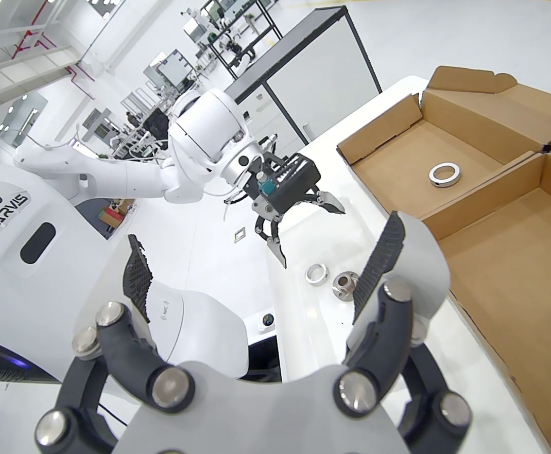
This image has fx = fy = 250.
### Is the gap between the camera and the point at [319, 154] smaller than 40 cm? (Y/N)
N.

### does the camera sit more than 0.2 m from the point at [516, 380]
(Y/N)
Y.

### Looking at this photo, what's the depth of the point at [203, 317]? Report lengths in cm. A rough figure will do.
50 cm.

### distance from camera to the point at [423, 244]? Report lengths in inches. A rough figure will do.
3 in.

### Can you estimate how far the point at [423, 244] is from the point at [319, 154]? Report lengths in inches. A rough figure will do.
29 in.

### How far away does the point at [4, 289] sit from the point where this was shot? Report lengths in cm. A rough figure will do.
26 cm.

